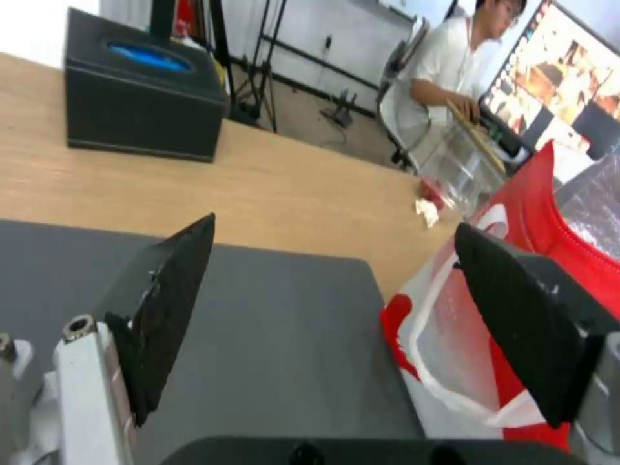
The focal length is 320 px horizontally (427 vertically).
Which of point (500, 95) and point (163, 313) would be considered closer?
point (163, 313)

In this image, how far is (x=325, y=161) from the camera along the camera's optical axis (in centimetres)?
70.8

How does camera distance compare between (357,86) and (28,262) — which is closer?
(28,262)

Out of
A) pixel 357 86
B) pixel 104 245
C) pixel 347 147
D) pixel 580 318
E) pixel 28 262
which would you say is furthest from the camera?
pixel 357 86

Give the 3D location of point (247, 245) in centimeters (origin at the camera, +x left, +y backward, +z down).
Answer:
(9.3, -45.6, 1.3)

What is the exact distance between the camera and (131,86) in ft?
1.334

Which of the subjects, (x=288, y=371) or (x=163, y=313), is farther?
(x=288, y=371)

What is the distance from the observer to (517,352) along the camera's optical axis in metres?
0.093

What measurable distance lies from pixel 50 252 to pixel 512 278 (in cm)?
41.0

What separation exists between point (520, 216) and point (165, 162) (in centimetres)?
46.3

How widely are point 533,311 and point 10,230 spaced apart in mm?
445

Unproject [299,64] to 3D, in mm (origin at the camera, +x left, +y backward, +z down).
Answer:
(109, -2985, -1210)

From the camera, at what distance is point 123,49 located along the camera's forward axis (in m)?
0.439

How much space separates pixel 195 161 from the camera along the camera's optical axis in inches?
20.20

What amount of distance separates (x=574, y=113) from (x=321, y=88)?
2265 millimetres

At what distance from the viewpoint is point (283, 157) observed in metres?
0.642

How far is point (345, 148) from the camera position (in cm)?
283.1

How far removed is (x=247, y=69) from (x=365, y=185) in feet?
7.960

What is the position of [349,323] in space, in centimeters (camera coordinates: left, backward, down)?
(-5.6, -45.5, 9.9)

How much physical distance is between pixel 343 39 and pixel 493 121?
2007 millimetres

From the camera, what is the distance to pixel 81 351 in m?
0.069

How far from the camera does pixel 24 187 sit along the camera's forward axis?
13.98 inches

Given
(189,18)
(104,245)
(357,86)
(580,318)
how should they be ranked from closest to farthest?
(580,318) < (104,245) < (189,18) < (357,86)
